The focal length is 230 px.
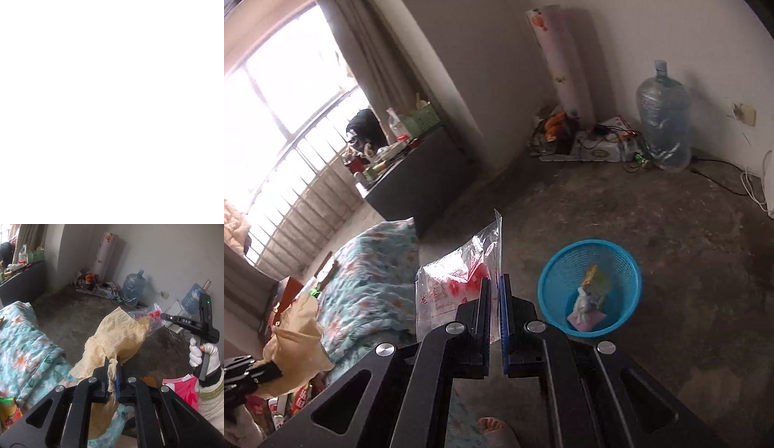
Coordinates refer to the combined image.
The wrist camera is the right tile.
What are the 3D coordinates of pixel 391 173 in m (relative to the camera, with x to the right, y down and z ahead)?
(-0.538, -0.254, 1.023)

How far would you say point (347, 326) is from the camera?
31.1cm

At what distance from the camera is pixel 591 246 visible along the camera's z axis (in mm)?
566

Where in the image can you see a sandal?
[499, 439]

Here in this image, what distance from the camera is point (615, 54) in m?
0.781

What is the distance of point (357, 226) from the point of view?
5.903ft

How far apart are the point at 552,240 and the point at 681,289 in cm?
53.2

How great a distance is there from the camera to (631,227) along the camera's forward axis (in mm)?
761

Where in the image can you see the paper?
(297, 343)

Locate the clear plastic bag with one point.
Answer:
[455, 284]

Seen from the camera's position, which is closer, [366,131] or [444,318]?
[444,318]

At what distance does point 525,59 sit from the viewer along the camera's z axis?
3.665ft

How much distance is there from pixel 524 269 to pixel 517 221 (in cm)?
25.4

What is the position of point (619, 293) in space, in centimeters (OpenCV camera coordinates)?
(34.2, 19.2, 55.4)

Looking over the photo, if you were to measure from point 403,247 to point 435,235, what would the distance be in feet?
1.926

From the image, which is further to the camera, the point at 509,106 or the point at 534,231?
the point at 509,106

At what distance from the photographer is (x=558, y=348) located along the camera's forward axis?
65 mm

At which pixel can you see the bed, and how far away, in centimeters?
(366, 280), 41.3 centimeters

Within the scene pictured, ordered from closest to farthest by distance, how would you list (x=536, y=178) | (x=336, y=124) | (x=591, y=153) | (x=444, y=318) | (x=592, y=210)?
(x=444, y=318) → (x=592, y=210) → (x=591, y=153) → (x=536, y=178) → (x=336, y=124)

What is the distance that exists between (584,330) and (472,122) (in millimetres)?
1101

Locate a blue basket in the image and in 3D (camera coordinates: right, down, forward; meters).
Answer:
(591, 251), at (0.251, 0.072, 0.576)

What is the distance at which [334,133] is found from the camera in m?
1.686
